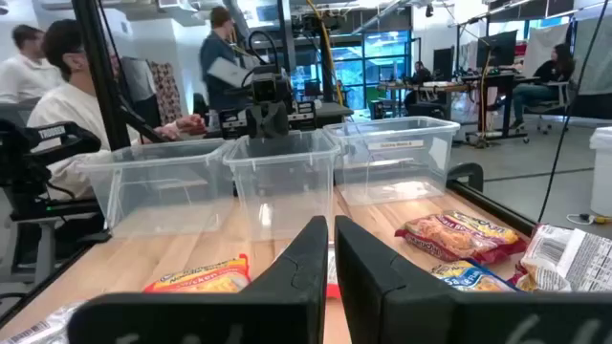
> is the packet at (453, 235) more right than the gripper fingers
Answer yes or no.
Yes
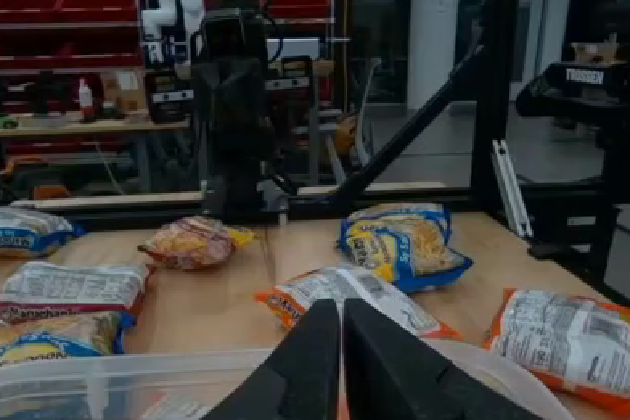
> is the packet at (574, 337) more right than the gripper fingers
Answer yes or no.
Yes
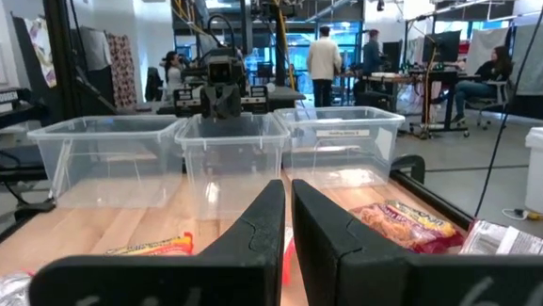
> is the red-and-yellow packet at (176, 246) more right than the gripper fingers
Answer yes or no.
No
